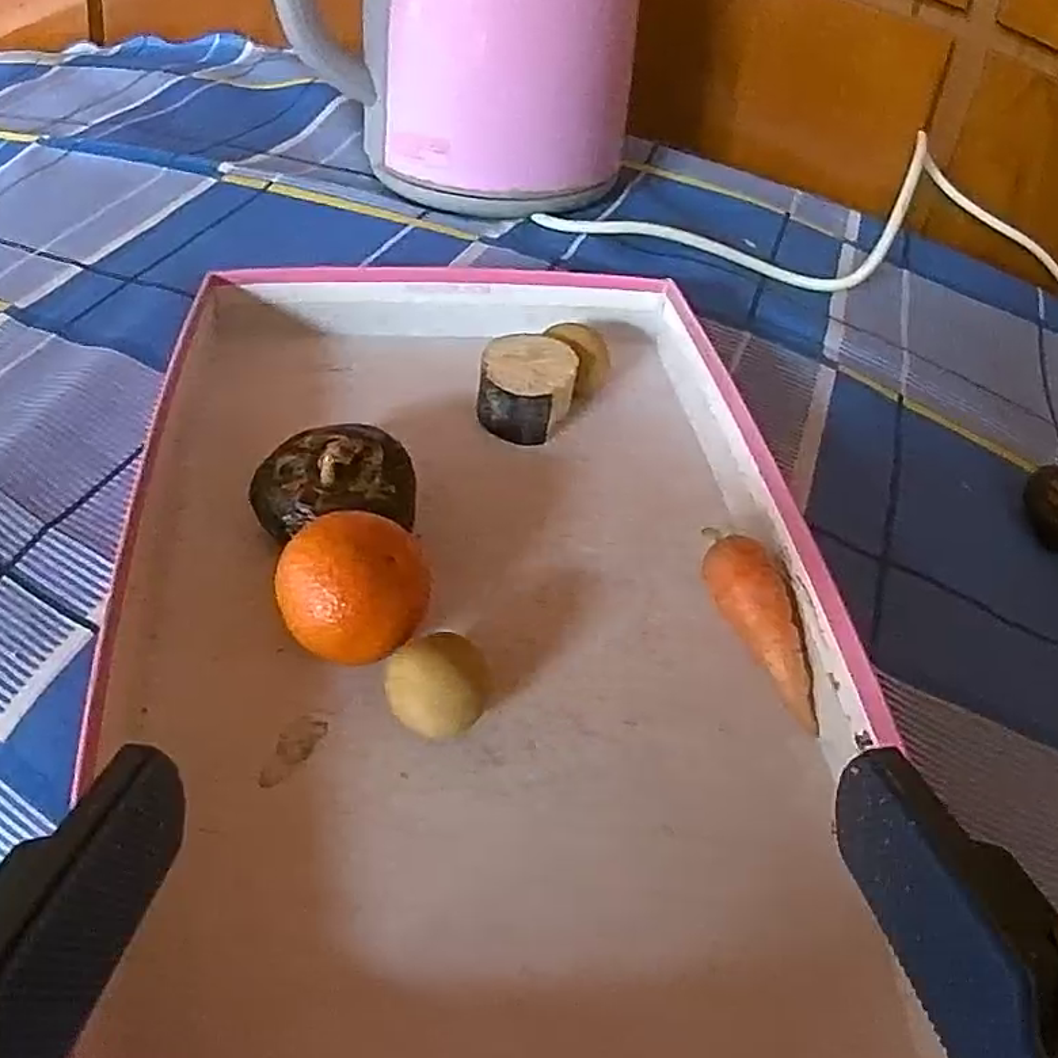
Relative to the small tan fruit located at (x=434, y=682), is the pink-rimmed tray located at (x=777, y=507) up or down in the image?
Answer:
up
If the robot picked up the cut wooden-looking stub, which way would it have to carry it in the image to reach the orange located at (x=353, y=588), down or up?
Answer:
down
In terms of the image's left and right, which way does the small tan fruit located at (x=434, y=682) go to reach the pink-rimmed tray located at (x=777, y=507)?
Answer:
right
The cut wooden-looking stub stays put; if you carried the orange located at (x=353, y=588) there, would you move it right or left across the image?
Answer:
right
Given a maximum jaw aperture of 2.1 cm, is the orange located at (x=353, y=588) narrow enough to be grasped between the jaws? Write 1 for yes and 0 for no.
Answer:
0
The orange located at (x=353, y=588) stays where it is. Does the carrot need to be moved left or right to reach it?
Answer:
left
Vertical direction only, in the image: which way is the carrot from the cut wooden-looking stub, up or down?
Answer:
down
